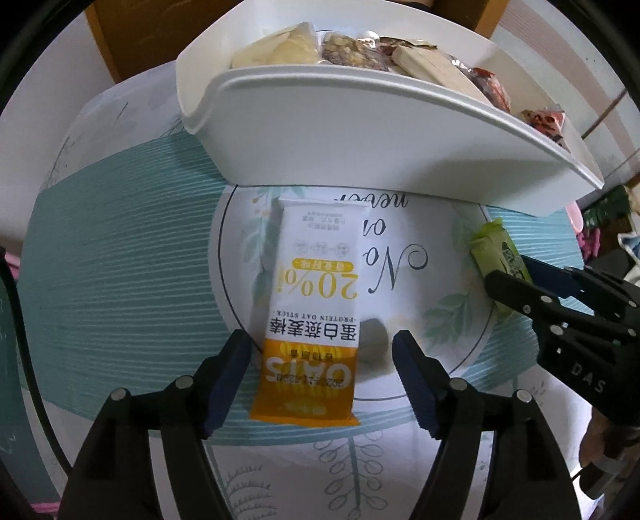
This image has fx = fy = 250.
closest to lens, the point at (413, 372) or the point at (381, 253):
the point at (413, 372)
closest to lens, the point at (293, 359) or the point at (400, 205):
the point at (293, 359)
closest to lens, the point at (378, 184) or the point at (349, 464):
the point at (349, 464)
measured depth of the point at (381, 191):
142 millimetres
